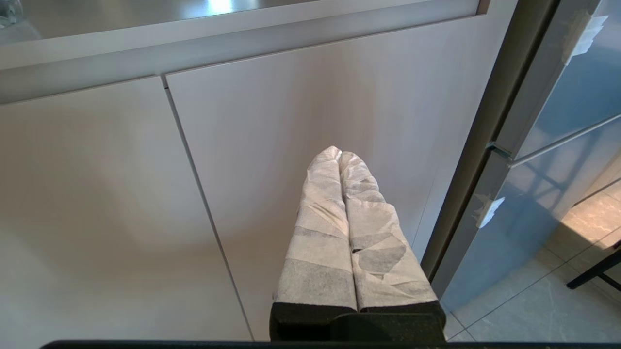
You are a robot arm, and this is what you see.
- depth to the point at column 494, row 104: 0.618 m
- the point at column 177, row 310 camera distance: 0.591 m
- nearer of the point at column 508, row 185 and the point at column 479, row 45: The point at column 479, row 45
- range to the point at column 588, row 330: 1.181 m
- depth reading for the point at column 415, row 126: 0.561 m
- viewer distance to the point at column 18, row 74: 0.281 m
